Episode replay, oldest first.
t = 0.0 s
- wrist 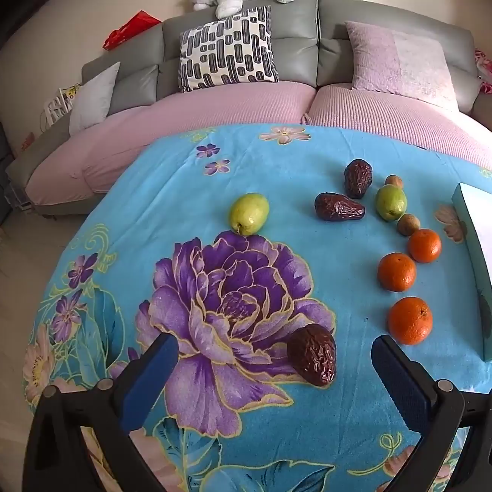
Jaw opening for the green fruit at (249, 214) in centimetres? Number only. 3.9
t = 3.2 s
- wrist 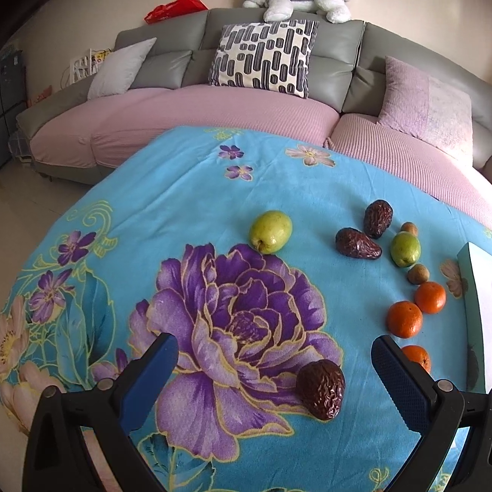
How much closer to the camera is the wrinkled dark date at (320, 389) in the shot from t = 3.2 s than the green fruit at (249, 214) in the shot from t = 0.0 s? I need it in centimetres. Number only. 8.7
